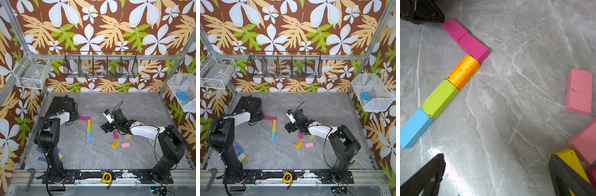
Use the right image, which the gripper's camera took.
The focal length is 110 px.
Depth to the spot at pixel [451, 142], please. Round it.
7 inches

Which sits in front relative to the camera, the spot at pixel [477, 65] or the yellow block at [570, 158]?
The yellow block at [570, 158]

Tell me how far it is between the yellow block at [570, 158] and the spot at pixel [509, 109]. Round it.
4 inches

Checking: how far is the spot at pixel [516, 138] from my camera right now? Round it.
7 inches

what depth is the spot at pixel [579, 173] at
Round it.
5 inches

